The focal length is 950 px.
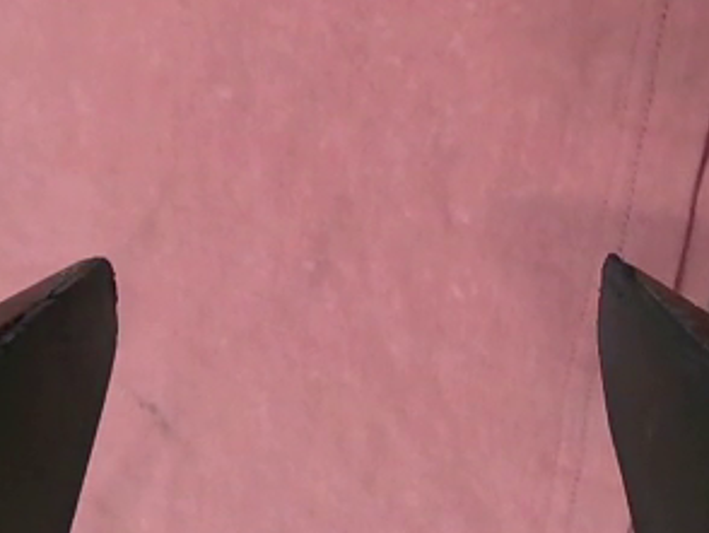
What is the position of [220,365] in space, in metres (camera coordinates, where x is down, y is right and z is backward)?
(0.030, -0.041, -0.295)

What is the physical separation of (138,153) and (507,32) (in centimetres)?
11.9

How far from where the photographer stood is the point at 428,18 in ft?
0.761

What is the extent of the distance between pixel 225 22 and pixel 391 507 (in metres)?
0.147

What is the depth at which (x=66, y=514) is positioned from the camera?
0.436 feet

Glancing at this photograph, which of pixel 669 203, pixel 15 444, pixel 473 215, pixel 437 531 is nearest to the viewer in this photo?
pixel 15 444

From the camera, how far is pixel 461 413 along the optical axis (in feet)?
0.870

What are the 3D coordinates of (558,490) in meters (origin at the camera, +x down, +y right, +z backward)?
(0.060, 0.055, -0.260)

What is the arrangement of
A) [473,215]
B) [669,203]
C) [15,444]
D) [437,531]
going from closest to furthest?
[15,444] → [669,203] → [473,215] → [437,531]

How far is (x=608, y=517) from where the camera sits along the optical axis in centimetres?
25.7

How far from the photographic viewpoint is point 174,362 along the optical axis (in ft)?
0.994

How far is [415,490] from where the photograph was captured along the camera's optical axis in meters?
0.280

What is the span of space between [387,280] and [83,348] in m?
0.134

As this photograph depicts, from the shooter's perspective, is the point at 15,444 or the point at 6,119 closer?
the point at 15,444

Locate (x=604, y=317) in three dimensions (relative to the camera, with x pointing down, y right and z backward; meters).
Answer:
(0.007, 0.038, -0.144)

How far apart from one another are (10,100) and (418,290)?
0.471 ft

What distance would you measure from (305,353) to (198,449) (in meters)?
0.056

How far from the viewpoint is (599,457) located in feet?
0.827

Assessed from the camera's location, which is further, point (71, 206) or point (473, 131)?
point (71, 206)

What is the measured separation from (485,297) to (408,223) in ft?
0.093

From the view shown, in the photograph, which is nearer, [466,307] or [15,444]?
[15,444]

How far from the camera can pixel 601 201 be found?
9.01 inches

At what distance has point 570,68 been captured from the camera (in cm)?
22.1
